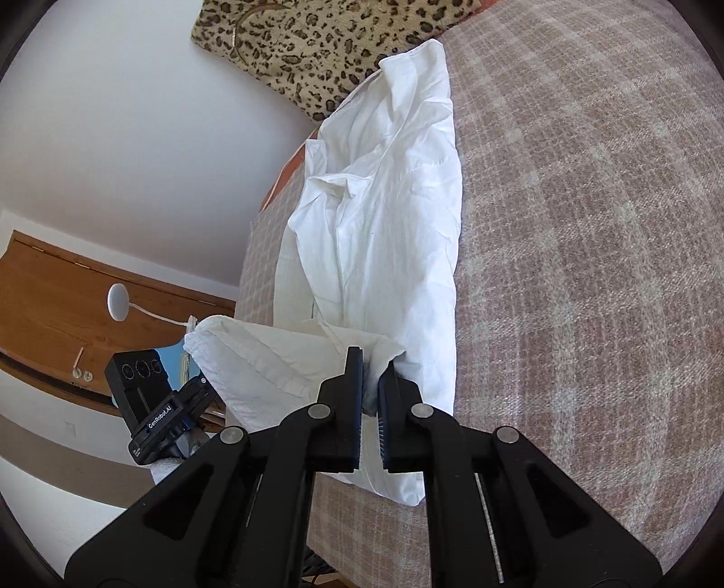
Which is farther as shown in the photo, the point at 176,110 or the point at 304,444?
the point at 176,110

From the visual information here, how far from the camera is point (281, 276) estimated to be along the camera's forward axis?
0.305 metres

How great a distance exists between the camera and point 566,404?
87 millimetres

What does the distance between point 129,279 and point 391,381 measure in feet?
6.269

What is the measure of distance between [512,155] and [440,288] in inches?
3.82

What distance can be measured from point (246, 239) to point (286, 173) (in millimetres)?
639

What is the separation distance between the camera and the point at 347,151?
0.939 feet

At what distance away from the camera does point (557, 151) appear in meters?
0.115

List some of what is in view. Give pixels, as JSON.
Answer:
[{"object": "lifted hem band", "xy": [254, 358]}, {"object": "wooden door", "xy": [68, 308]}]

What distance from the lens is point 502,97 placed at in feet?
0.494

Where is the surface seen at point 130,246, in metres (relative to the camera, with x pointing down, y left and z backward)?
(-0.226, 1.300, -1.134)

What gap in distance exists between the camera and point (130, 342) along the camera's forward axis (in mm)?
1080

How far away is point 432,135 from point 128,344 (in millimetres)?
1635

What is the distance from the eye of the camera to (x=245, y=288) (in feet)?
1.935

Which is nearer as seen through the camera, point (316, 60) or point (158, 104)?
point (316, 60)

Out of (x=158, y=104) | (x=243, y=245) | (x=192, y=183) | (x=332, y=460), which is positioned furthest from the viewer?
(x=243, y=245)

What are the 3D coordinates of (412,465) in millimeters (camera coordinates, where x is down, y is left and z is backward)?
(48, -13, -63)

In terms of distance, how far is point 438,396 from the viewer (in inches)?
4.55
